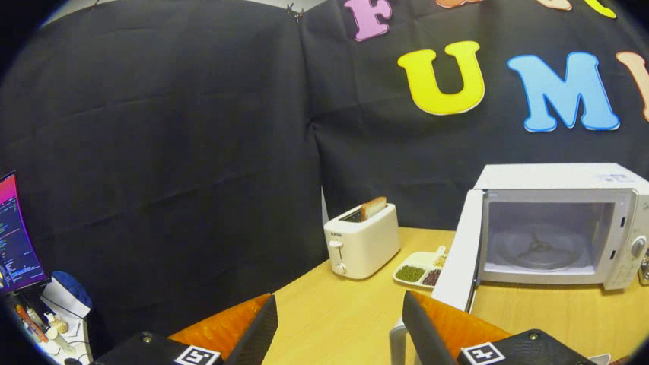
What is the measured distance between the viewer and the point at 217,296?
2.485 feet

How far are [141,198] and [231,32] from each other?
0.807 metres

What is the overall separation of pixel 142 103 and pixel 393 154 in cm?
92.7

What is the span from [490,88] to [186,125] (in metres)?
1.021

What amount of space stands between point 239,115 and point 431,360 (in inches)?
36.98

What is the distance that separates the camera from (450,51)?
69.8cm

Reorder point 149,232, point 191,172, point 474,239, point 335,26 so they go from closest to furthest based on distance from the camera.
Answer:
point 474,239
point 149,232
point 191,172
point 335,26

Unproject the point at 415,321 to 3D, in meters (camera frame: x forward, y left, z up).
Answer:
(0.106, -0.048, -0.084)

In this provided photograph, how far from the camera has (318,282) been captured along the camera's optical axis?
62.2 centimetres

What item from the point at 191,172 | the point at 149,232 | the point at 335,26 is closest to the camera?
the point at 149,232

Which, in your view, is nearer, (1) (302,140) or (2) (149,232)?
(2) (149,232)

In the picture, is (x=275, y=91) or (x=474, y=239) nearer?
(x=474, y=239)

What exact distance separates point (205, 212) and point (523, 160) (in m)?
1.072

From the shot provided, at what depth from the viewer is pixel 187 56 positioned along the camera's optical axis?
0.695 meters

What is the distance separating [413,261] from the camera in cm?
60.9

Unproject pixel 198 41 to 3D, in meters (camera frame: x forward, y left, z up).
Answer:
(0.714, 0.488, 0.629)

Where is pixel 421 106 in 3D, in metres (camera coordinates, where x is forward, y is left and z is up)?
(0.825, -0.346, 0.327)

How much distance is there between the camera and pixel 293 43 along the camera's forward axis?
3.303ft

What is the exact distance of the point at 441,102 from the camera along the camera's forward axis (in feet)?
2.537

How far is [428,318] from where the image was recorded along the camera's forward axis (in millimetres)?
96

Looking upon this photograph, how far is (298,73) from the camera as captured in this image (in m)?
1.028

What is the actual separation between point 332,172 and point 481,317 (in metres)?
0.886
